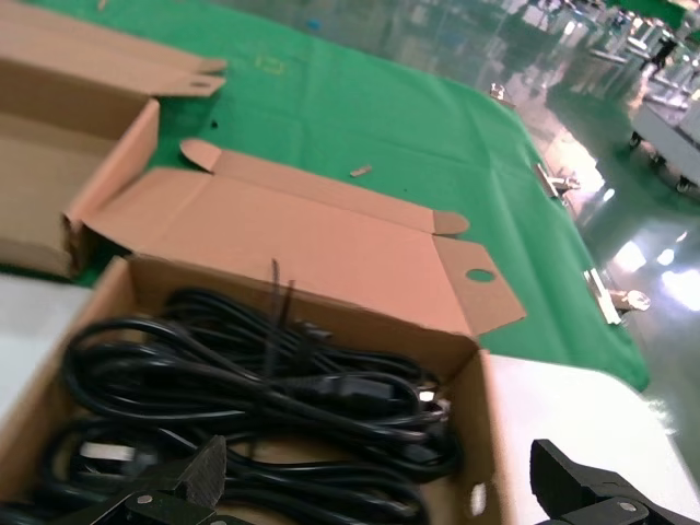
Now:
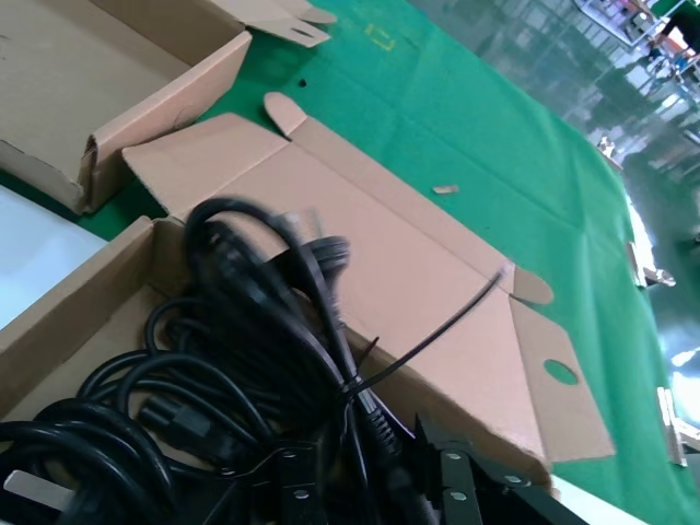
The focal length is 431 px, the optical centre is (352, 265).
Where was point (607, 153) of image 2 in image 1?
[501, 97]
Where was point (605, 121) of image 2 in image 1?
[518, 66]
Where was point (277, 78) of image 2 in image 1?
[192, 127]
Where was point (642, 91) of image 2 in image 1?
[541, 27]
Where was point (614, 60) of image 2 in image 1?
[506, 8]
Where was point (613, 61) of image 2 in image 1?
[506, 9]
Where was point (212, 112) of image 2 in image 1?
[146, 170]
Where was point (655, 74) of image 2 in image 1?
[548, 9]
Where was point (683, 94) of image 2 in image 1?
[578, 18]
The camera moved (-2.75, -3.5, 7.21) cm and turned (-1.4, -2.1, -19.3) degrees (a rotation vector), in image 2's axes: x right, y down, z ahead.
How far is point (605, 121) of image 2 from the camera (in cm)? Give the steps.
In image 1: (518, 66)
Lens distortion: small
Corrected for the turn = (518, 66) rotated by (1.4, 2.1, 19.3) degrees = (598, 121)
Shift in x = 598 − 605 = -7 px, too small to triangulate
Estimated depth ≈ 392.0 cm
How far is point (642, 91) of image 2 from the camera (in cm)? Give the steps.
In image 1: (541, 27)
Lens distortion: small
Corrected for the turn = (541, 27) rotated by (1.4, 2.1, 19.3) degrees = (635, 90)
Shift in x = 635 − 642 = -7 px, too small to triangulate
Estimated depth ≈ 509.0 cm
